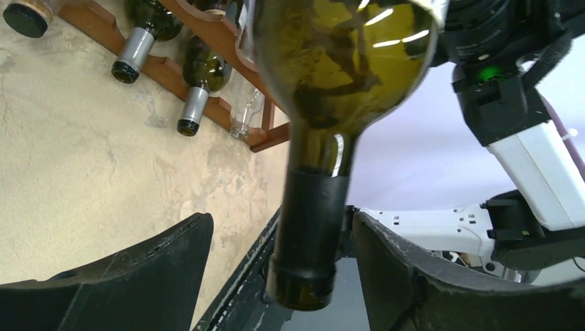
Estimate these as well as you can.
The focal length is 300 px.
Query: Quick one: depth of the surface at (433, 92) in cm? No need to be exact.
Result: 63
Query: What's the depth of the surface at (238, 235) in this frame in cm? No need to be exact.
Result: 48
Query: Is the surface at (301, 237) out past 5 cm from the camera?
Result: yep
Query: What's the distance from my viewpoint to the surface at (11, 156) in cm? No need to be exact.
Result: 27
